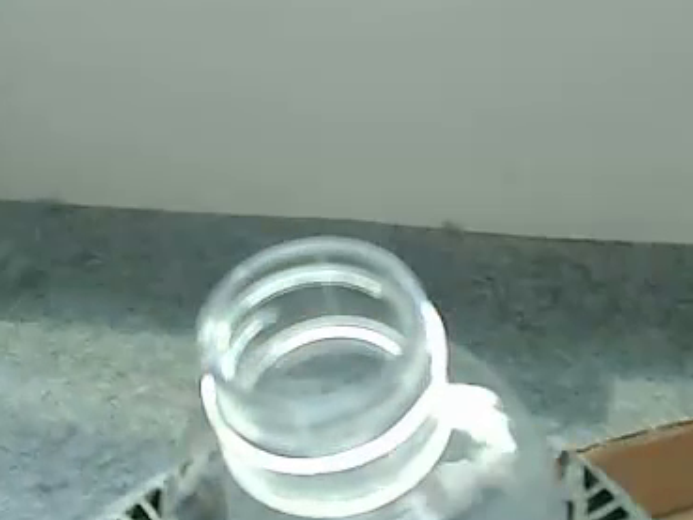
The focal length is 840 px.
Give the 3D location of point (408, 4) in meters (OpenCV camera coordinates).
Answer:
(0.032, -0.131, 0.445)

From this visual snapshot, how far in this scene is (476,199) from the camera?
492 millimetres

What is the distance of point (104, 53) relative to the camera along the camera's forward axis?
48.0 cm

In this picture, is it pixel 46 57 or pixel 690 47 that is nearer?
pixel 690 47

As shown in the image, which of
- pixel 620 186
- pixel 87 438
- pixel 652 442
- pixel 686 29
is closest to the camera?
pixel 652 442

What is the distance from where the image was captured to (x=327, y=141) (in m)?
0.488

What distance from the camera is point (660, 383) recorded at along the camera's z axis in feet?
1.252

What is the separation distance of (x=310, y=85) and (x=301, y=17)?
0.036 m

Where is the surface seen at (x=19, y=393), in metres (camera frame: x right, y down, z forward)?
(-0.147, 0.060, 0.372)

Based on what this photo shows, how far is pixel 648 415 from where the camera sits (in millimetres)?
363

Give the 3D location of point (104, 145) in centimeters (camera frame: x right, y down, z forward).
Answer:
(-14.6, -6.9, 50.8)

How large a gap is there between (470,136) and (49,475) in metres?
0.282

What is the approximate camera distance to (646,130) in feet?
1.506

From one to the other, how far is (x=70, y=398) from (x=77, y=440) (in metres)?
0.029

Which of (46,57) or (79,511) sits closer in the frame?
(79,511)

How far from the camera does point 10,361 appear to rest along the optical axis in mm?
393

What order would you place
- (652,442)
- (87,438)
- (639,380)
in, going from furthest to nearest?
(639,380) → (87,438) → (652,442)

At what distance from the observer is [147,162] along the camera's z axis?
1.671 ft

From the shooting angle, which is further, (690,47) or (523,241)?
(523,241)

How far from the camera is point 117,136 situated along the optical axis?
1.651ft

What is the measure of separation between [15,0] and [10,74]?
0.043 metres

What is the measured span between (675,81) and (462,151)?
0.112 metres

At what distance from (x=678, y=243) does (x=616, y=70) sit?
10.8cm
